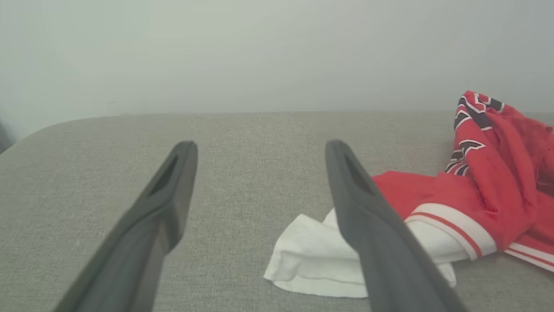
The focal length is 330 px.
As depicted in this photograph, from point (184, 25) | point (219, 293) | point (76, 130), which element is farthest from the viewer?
point (184, 25)

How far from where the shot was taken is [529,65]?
2.100 feet

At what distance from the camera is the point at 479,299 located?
0.225 m

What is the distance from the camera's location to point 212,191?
1.037 ft

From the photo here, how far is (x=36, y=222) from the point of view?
29.0cm

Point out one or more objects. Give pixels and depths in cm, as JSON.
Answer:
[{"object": "garment", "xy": [545, 198], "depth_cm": 25.6}]

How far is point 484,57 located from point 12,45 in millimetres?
947

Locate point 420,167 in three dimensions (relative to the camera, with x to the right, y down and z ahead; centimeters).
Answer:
(15.1, 1.2, 34.4)

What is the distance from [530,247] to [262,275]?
205 mm

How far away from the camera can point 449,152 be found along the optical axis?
0.369 metres

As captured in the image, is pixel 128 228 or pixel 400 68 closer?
pixel 128 228

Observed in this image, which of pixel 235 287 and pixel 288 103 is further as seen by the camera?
pixel 288 103

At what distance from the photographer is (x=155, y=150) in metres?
0.383

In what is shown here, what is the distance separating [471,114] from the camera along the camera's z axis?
314mm

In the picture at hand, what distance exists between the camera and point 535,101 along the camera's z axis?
686mm

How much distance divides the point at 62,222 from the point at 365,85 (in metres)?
0.566

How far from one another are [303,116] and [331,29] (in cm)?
24.2

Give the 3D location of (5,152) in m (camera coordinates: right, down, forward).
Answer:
(-0.353, -0.003, 0.406)
